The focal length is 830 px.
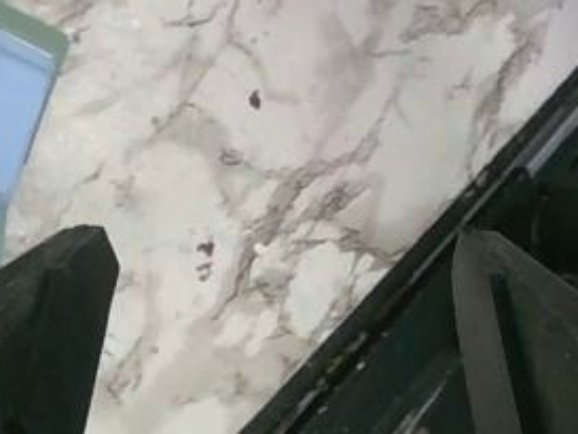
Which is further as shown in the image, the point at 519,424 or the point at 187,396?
the point at 187,396

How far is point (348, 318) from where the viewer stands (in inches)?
19.14

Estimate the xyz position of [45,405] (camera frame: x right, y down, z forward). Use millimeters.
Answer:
(-34, 27, 121)

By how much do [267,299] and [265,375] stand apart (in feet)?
0.132

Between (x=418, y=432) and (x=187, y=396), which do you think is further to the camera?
(x=418, y=432)

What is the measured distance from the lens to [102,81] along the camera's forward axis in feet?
1.204

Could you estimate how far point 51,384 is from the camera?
12.3cm

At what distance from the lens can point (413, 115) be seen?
0.510 m

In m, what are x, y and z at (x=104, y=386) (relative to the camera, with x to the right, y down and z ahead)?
(-0.082, 0.075, 0.383)

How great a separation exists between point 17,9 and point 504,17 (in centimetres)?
35.5

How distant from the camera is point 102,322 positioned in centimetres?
14.9

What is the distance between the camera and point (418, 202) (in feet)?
1.706

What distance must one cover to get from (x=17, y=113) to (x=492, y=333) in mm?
254

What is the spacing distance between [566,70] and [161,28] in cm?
36.8

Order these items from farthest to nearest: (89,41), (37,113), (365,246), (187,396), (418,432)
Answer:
(418,432), (365,246), (187,396), (89,41), (37,113)

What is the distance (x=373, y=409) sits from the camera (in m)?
0.507

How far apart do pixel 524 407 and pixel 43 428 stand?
0.066m

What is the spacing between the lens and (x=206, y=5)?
15.74 inches

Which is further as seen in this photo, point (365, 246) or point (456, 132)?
point (456, 132)

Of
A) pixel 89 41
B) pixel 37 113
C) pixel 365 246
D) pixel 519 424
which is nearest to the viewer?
pixel 519 424

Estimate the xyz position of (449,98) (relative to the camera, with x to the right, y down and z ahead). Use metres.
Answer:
(0.105, -0.077, 0.534)

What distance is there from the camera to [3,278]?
4.63 inches

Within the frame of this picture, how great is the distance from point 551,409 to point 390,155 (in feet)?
1.338
